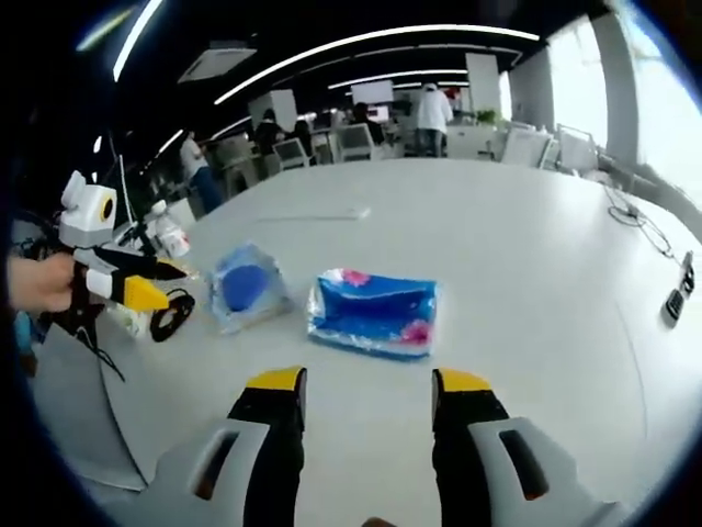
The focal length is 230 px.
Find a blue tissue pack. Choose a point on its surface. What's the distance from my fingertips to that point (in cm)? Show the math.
Where the fingertips would meet: pixel (383, 362), depth: about 12.8 cm
Blue tissue pack: pixel (359, 312), depth: about 24.4 cm
Ahead = object depth - fingertip depth = 24.4 - 12.8 = 11.6 cm
Right of the fingertips: about -1.6 cm
Down from the fingertips: about -0.8 cm
Distance = sqrt(ahead^2 + right^2 + down^2) = sqrt(11.6^2 + (-1.6)^2 + (-0.8)^2) = 11.7 cm
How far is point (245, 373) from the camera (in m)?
0.209
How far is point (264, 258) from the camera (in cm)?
36.9
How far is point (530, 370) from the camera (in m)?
0.161
